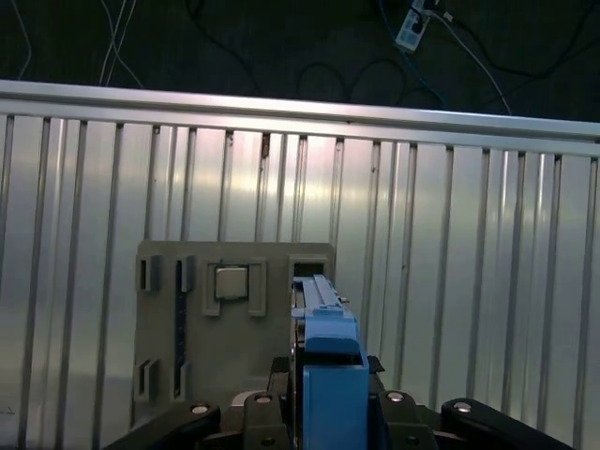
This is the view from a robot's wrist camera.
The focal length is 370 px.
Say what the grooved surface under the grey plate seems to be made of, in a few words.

Bare, silvery metal, probably aluminium

Tell me how far it is between the spot at (328, 375) and the chip at (230, 281).

27.5 centimetres

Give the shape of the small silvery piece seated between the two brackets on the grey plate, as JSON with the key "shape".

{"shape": "square"}

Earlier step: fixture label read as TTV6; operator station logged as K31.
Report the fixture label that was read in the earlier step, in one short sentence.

The fixture label was read as TTV6.

Pixel (391, 183) is how far from the camera?

40.4 centimetres

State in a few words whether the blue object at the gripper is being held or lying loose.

Held in the gripper

